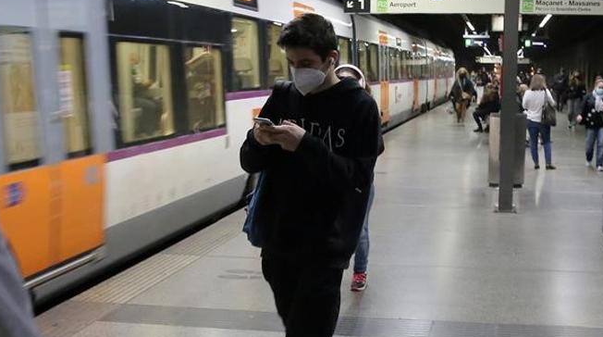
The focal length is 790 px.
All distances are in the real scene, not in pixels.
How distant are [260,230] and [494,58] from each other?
112 ft

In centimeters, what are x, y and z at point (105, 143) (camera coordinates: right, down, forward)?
(-148, -18, 596)

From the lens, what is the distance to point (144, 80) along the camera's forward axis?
667 cm

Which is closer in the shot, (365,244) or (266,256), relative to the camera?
(266,256)

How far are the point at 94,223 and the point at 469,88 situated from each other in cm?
2380

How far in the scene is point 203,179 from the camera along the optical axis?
7939 mm

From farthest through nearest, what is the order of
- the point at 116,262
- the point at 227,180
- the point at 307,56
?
the point at 227,180 > the point at 116,262 > the point at 307,56

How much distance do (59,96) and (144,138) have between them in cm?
131

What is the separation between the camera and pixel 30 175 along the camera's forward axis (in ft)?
16.2

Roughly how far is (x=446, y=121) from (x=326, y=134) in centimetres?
2259

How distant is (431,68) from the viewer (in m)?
32.4

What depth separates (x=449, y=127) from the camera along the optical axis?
2266 centimetres

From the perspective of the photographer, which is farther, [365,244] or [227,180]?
[227,180]

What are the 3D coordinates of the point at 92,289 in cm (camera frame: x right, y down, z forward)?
(-163, 94, 607)

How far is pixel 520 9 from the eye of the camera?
9388mm

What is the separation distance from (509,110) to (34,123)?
599 cm

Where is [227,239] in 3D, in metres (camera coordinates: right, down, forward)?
(-0.74, 0.71, 7.89)

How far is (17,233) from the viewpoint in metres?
4.79

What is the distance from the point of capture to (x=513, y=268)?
6.69m

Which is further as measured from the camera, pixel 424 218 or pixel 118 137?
pixel 424 218

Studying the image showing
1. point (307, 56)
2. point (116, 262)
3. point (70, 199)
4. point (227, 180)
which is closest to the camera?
point (307, 56)

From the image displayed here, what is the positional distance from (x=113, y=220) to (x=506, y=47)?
5.32 metres

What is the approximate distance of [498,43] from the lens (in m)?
37.8
